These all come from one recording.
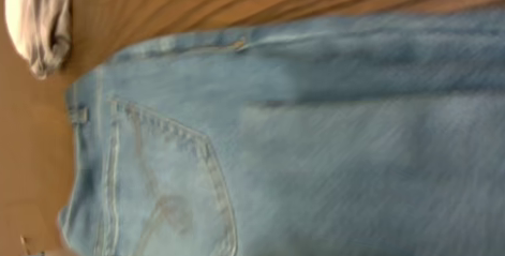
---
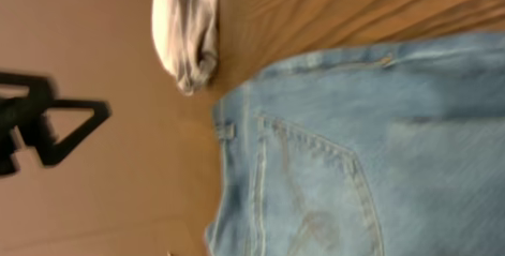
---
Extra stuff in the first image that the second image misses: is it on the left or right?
Right
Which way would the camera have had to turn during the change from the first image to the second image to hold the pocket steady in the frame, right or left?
Right
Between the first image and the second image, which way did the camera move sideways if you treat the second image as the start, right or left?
Right
